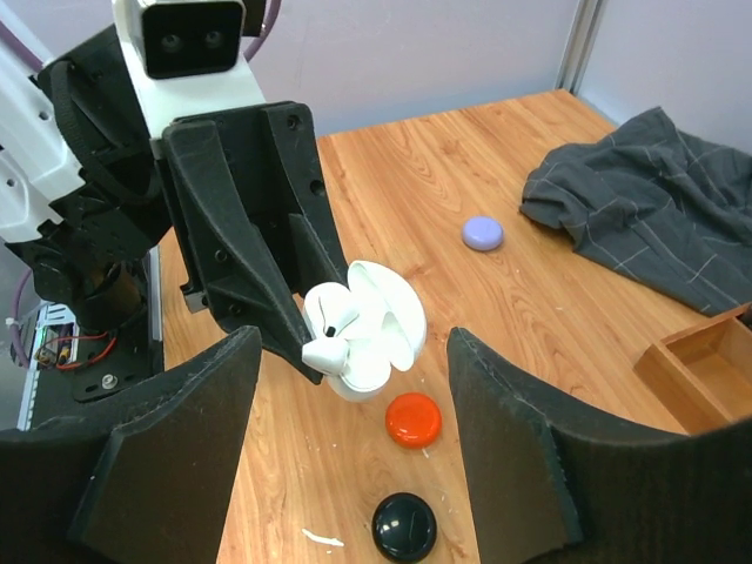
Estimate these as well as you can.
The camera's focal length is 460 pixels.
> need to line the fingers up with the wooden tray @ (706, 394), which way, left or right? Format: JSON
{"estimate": "right"}
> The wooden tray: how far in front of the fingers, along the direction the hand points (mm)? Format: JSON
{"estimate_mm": 86}
